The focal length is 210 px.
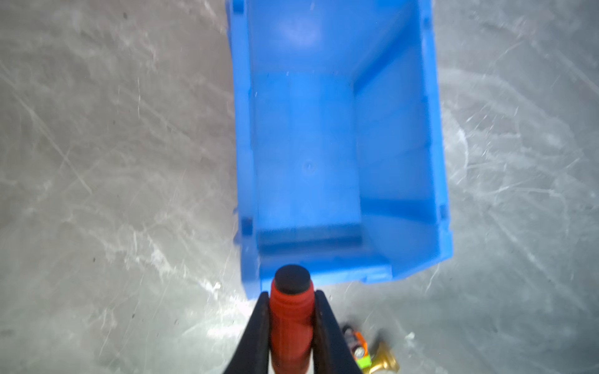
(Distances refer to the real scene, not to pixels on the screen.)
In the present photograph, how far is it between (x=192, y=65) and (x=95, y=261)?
0.718ft

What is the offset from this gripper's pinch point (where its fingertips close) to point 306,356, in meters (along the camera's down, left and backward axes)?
(-0.004, -0.004, 0.034)

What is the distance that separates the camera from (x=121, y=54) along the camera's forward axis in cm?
22.7

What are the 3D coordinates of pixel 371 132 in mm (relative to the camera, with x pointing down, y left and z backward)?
(-53, -85, -231)

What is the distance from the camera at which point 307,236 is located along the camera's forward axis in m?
0.25

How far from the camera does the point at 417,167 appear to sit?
168 millimetres

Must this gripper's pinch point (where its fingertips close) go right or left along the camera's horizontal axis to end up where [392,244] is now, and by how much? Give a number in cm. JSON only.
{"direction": "right", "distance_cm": 9.6}

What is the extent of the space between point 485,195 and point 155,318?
1.447ft

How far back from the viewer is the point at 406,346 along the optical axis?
0.27m

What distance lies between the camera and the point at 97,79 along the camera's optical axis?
222 millimetres

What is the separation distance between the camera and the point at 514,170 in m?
0.31

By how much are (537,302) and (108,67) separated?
62.3 cm

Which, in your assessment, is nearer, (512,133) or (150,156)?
(150,156)

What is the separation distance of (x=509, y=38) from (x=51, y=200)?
24.59 inches

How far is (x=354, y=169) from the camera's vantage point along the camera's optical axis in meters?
0.26

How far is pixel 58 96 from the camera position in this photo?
0.21 metres

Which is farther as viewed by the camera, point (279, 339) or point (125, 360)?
point (125, 360)

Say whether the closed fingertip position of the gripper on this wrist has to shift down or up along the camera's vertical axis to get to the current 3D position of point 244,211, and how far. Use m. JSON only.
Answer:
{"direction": "up", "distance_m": 0.035}

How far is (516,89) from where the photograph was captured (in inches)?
12.48

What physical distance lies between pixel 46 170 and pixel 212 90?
7.12 inches

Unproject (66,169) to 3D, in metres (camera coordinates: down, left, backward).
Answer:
(-0.013, 0.232, -0.213)

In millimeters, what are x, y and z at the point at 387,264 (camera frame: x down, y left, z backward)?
(73, -90, -204)

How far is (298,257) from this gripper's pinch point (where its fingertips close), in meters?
0.14

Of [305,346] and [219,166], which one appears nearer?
[305,346]

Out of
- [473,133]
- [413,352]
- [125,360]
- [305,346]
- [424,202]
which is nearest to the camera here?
[305,346]

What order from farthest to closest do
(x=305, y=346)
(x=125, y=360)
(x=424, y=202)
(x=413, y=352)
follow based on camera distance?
(x=413, y=352), (x=125, y=360), (x=424, y=202), (x=305, y=346)

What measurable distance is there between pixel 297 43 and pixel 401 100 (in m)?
0.11
